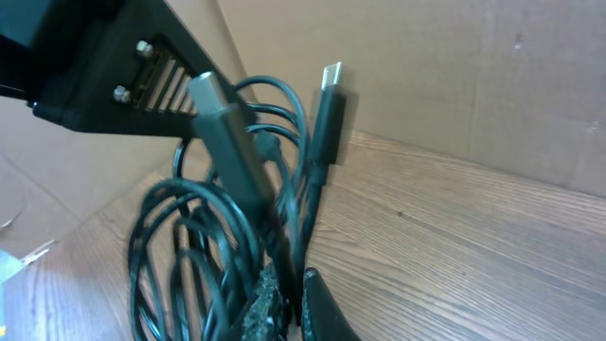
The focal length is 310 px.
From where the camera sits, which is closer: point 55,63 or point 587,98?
point 55,63

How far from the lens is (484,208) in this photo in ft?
1.608

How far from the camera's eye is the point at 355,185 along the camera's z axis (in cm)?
61.6

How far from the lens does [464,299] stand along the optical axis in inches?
15.89

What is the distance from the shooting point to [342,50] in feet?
2.041

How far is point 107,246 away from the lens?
71.5 centimetres

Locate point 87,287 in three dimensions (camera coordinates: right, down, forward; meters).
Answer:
(-0.447, 0.248, 0.638)

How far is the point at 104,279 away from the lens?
639 millimetres

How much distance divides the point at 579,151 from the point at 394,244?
29.1 centimetres

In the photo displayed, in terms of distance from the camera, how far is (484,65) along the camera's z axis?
44.9cm

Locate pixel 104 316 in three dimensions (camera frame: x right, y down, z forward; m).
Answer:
(-0.365, 0.275, 0.567)

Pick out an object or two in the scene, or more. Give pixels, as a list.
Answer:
- grey plug [220,117]

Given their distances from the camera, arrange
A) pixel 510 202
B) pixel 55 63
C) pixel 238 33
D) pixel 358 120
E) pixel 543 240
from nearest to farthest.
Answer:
pixel 55 63, pixel 543 240, pixel 510 202, pixel 358 120, pixel 238 33

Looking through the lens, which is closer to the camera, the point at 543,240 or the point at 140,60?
the point at 140,60

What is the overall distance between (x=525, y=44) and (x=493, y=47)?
38mm

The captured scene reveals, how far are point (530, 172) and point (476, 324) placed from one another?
27.4 centimetres

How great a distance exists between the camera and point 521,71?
16.53 inches

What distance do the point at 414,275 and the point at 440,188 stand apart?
0.573 ft
